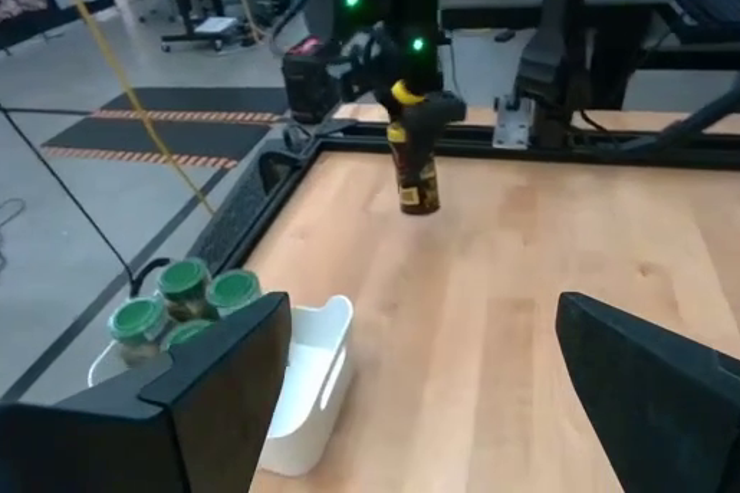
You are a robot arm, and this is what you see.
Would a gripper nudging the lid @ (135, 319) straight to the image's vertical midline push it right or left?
Right
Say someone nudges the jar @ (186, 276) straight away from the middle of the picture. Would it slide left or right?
Left
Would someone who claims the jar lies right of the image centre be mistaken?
Yes
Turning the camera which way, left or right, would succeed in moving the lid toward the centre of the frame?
Left
